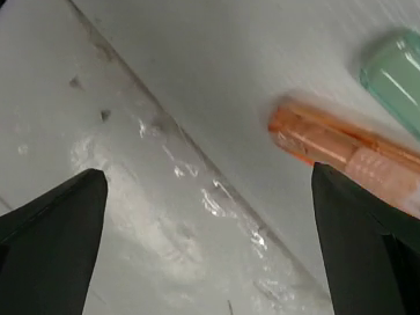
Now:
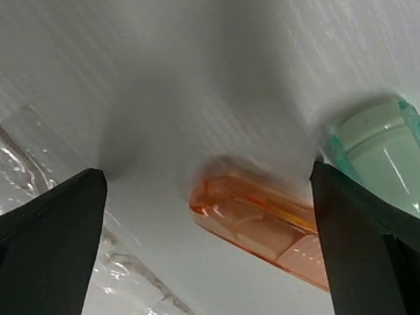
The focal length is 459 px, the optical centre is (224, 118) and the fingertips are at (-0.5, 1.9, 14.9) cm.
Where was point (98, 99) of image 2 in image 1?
[200, 52]
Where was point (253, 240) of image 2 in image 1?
[322, 153]
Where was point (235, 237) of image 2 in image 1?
[307, 154]
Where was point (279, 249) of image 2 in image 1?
[344, 157]
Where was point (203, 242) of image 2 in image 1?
[283, 164]
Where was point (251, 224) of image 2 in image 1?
[318, 139]
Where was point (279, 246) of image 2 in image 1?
[344, 154]
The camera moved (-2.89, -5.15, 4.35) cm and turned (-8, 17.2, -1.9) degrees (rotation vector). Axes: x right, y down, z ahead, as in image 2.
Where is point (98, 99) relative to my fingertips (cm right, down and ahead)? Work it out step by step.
Same point in image 1: (200, 52)
Lens distortion: small
Corrected for the turn = (200, 52) rotated by (8, -17.2, 1.9) degrees = (55, -26)
Shift in y = -26 - 99 = -125 px
Pixels from centre = -26 - 118 = -144 px
Depth = (focal length × move down - pixels from centre × move ahead) / shift = (459 × (-5.15) - (-144) × 4.35) / (-125) = (-2363.85 - (-626.4)) / (-125) = -1737.45 / (-125) = 13.9 cm
Right of the camera = (x - centre x) × depth / focal length = (98 - 224) × 13.9 / 459 = -3.8 cm
Down from the camera = (y - centre y) × depth / focal length = (99 - 118) × 13.9 / 459 = -0.6 cm
From the fingertips = (right, down, depth) - fingertips = (-3.8, -0.6, 13.9) - (-0.5, 1.9, 14.9) = (-3.3, -2.5, -1.0) cm
If I closed now, would that point be between the fingertips? no
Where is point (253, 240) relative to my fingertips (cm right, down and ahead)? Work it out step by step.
Same point in image 1: (322, 153)
Lens distortion: small
Corrected for the turn = (322, 153) rotated by (8, -17.2, 1.9) degrees = (182, 89)
Shift in y = 89 - 240 = -151 px
Pixels from centre = 89 - 118 = -29 px
Depth = (focal length × move down - pixels from centre × move ahead) / shift = (459 × (-5.15) - (-29) × 4.35) / (-151) = (-2363.85 - (-126.15)) / (-151) = -2237.7 / (-151) = 14.8 cm
Right of the camera = (x - centre x) × depth / focal length = (253 - 224) × 14.8 / 459 = 0.9 cm
Down from the camera = (y - centre y) × depth / focal length = (240 - 118) × 14.8 / 459 = 3.9 cm
From the fingertips = (right, down, depth) - fingertips = (0.9, 3.9, 14.8) - (-0.5, 1.9, 14.9) = (1.4, 2.0, -0.1) cm
If I closed now, would that point be between the fingertips? maybe
